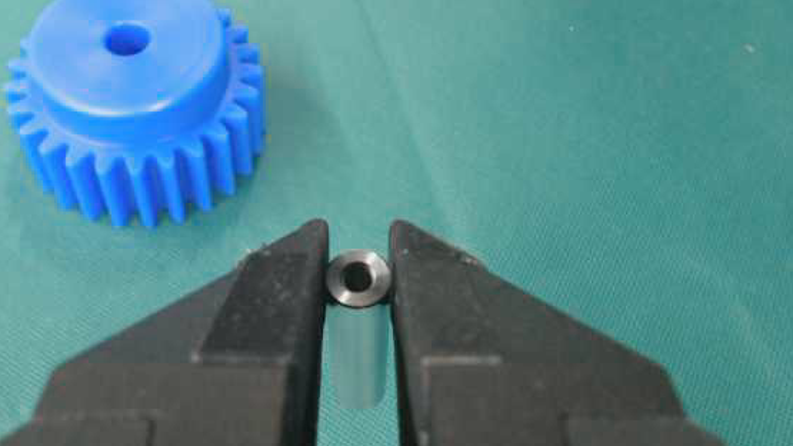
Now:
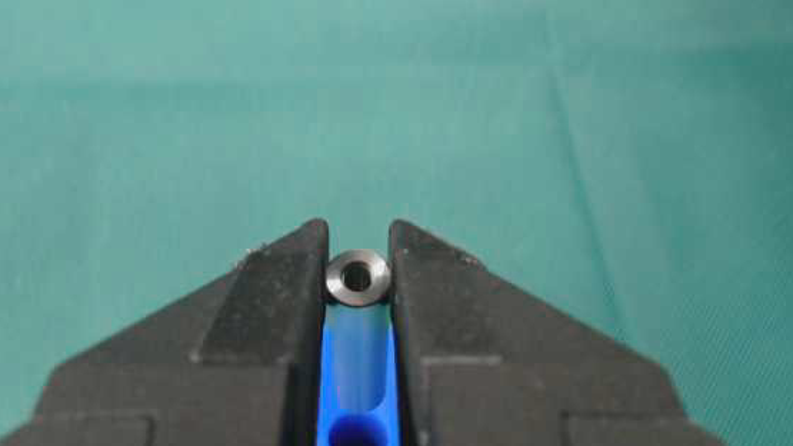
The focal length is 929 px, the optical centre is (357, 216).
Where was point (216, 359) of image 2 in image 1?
on the gripper
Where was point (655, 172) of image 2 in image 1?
out of view
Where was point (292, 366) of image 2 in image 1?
on the gripper
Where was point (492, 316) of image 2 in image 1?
on the gripper
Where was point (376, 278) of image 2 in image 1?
moved
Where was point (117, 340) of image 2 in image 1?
on the gripper
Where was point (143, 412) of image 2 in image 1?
on the gripper
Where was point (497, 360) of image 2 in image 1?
on the gripper
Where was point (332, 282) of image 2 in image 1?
moved
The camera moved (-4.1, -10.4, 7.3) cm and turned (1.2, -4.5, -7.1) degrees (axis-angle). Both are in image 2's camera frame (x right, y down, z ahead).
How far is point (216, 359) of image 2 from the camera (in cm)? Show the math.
In image 1: it moves with the camera, so can't triangulate
Depth by eye ≈ 9.6 cm
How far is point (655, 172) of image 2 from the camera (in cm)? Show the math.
In image 1: out of view, so can't triangulate
Depth by eye ≈ 31.7 cm
